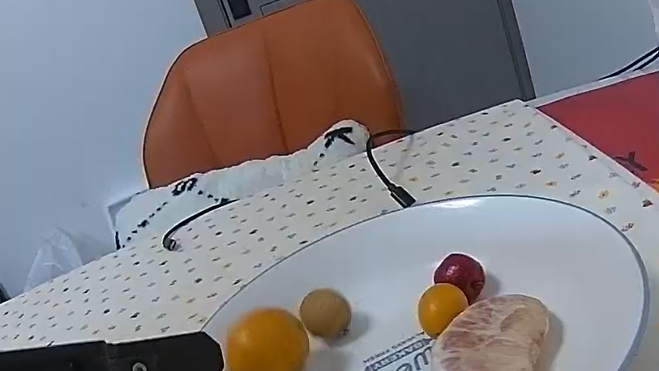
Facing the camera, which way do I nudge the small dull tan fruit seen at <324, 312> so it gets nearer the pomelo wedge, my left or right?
Left

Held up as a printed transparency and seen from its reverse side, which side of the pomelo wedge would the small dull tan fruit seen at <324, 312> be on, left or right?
Right

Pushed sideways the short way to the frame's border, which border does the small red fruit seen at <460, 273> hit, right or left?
Right

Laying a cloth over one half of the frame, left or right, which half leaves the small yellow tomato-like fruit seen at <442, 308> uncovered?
Left

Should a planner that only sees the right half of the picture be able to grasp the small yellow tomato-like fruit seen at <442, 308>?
Yes

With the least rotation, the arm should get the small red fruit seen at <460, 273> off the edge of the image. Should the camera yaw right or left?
Left

